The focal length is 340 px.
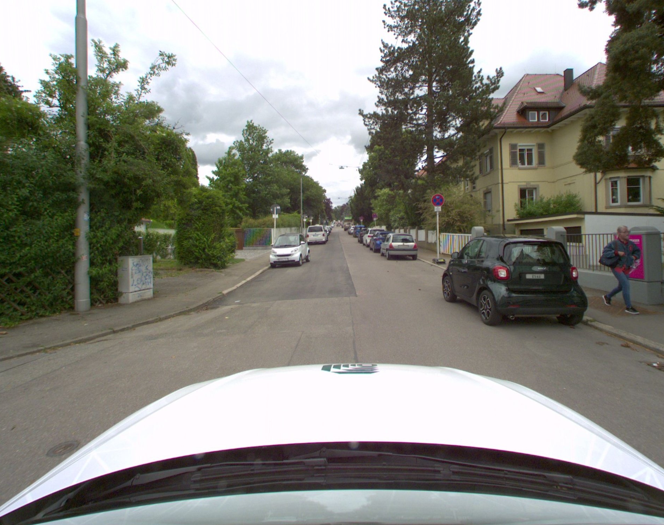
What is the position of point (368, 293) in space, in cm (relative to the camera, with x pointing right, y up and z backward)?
(93, -76, -857)

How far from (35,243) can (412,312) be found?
720cm

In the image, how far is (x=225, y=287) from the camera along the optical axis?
10548 mm

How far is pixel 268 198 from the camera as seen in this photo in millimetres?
40527

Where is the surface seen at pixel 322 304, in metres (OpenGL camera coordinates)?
(-0.19, -0.87, -7.50)

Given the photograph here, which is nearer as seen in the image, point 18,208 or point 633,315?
point 633,315

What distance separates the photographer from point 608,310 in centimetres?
634

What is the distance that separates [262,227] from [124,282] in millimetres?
19981

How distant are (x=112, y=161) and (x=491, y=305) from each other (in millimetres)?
7882

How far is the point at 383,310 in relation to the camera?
6.84m

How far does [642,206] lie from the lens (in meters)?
20.2

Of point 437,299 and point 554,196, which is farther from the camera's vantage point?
point 554,196

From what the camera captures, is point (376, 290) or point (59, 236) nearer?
point (59, 236)

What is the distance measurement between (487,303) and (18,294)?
8444 mm

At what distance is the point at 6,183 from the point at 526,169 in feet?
91.2

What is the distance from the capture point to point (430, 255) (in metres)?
20.1

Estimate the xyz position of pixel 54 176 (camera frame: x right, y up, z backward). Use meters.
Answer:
(-5.50, 1.69, -6.88)

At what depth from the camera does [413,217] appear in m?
25.6

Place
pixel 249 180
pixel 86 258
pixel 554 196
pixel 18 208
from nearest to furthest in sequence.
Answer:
pixel 18 208 → pixel 86 258 → pixel 554 196 → pixel 249 180

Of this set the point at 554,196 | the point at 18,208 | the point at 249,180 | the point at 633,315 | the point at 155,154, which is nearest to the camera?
the point at 633,315

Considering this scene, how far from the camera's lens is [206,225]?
1439 centimetres

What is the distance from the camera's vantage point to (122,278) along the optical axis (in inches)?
330

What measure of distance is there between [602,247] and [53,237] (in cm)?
1066
